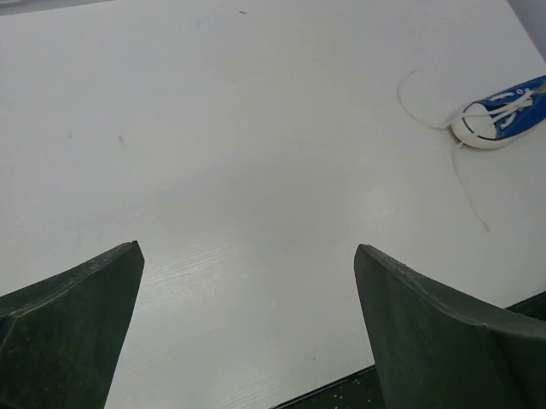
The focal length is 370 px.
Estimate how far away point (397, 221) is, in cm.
58.1
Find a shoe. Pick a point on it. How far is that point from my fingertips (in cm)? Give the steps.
Where the fingertips would meet: pixel (249, 250), depth ≈ 14.9 cm
Shoe: pixel (501, 117), depth ≈ 61.0 cm
Forward = object depth - fingertip depth = 61.0 - 14.9 = 46.1 cm
Right of the fingertips ≈ 40.5 cm
Down from the fingertips ≈ -17.0 cm
Straight-line distance = √(forward² + right² + down²) = √(46.1² + 40.5² + (-17.0)²) = 63.7 cm
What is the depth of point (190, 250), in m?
0.520
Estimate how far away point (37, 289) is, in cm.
9.4
